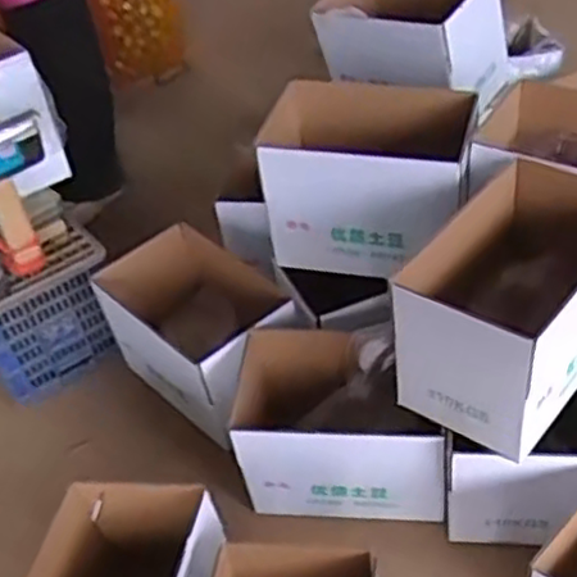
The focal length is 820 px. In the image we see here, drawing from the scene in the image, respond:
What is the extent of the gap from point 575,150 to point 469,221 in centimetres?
39.2

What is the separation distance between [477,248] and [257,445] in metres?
0.548

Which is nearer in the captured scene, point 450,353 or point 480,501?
point 450,353

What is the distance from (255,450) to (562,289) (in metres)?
0.645

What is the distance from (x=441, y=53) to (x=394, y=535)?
3.746 feet

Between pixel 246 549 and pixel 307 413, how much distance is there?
1.445 feet

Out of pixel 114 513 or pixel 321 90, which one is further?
pixel 321 90

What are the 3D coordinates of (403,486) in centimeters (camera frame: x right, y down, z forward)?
(21.7, 37.5, 152.1)

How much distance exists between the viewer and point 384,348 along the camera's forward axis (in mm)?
1621

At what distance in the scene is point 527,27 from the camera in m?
2.520

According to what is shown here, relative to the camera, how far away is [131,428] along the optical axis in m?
2.034

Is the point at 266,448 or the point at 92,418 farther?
the point at 92,418

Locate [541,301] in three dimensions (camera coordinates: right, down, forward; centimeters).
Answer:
(47.7, 2.4, 152.6)

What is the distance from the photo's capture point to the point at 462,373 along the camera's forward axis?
1.301m

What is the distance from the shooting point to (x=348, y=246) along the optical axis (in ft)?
5.545

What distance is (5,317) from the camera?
6.240 feet

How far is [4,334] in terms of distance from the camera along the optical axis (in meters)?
1.917

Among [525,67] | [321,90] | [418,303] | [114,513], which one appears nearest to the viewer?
[418,303]

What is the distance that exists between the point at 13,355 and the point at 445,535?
41.92 inches

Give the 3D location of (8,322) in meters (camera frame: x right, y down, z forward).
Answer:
(-0.627, 0.081, 1.915)

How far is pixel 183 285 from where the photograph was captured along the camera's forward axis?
195.3 cm

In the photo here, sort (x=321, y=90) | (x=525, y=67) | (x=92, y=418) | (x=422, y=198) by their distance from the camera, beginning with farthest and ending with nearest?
(x=525, y=67)
(x=92, y=418)
(x=321, y=90)
(x=422, y=198)

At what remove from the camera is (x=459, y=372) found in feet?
4.267
